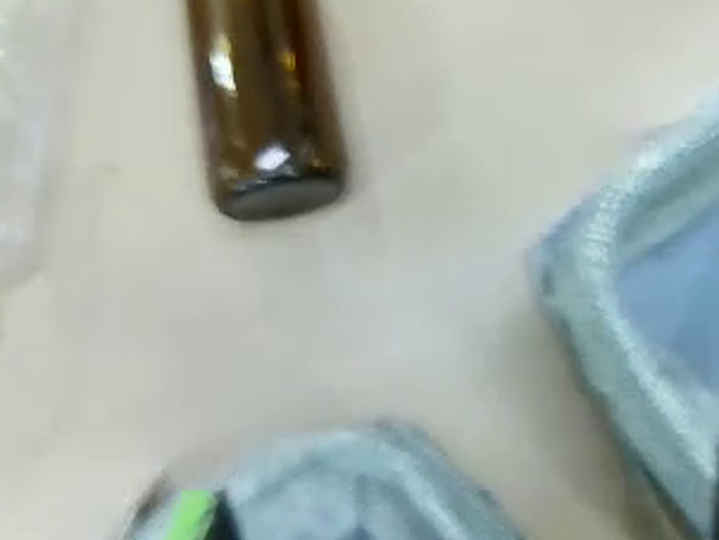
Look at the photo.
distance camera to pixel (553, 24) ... 341 mm
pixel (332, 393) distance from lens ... 338 mm
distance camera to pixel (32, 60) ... 370 mm
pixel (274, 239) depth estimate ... 352 mm
